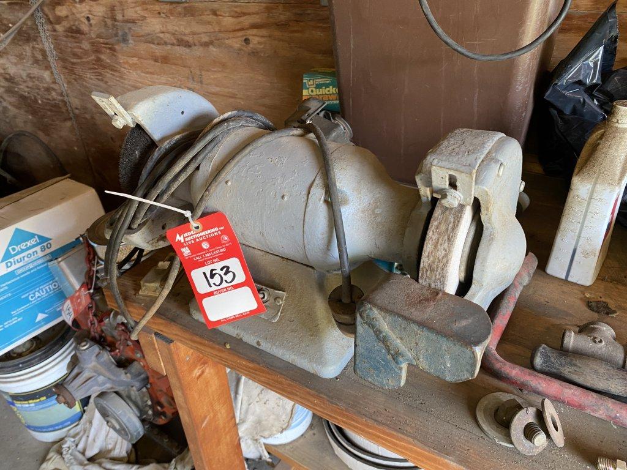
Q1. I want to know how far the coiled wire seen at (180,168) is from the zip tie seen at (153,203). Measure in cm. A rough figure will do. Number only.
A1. 5

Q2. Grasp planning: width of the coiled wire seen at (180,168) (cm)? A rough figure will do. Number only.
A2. 28

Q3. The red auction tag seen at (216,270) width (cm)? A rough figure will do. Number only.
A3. 7

